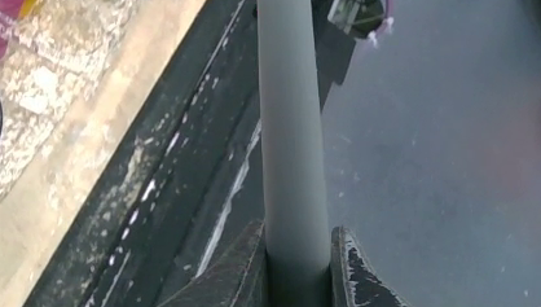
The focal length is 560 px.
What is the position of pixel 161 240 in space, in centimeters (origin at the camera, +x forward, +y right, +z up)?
(42.2, -7.9, -6.3)

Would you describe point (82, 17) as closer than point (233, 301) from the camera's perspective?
No

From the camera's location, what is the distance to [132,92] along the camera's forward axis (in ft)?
1.487

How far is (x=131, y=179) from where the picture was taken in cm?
43.0

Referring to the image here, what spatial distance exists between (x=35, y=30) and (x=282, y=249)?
285 mm

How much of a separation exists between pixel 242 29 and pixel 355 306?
462 millimetres

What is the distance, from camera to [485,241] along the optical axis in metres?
0.593

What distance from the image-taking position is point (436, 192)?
57.7 cm

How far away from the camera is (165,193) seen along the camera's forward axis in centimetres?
43.5

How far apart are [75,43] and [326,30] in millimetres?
282

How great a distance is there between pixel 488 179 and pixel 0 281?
497mm

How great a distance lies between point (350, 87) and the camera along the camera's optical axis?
0.563 m

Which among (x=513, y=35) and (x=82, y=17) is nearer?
(x=82, y=17)

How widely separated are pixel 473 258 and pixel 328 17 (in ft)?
0.973

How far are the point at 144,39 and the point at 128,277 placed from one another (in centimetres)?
19.4

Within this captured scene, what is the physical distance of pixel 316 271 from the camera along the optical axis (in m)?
0.115

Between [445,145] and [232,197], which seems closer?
[232,197]

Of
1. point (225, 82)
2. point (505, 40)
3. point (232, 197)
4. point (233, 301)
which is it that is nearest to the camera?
point (233, 301)

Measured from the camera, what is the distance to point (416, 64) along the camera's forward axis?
628 millimetres

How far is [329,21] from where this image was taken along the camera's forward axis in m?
0.577

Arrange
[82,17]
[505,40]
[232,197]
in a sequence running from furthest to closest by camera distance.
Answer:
[505,40], [232,197], [82,17]

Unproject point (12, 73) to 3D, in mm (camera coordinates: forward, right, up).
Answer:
(411, -180, 57)

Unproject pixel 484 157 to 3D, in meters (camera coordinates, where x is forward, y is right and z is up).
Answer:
(0.636, 0.253, -0.005)
